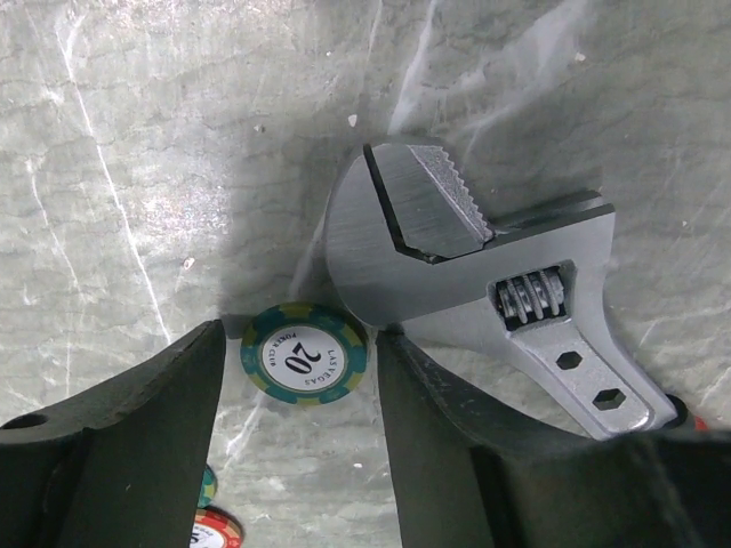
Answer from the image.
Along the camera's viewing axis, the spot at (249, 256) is 14 centimetres out.
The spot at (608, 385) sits 15 centimetres from the camera.
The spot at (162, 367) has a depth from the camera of 10 centimetres.
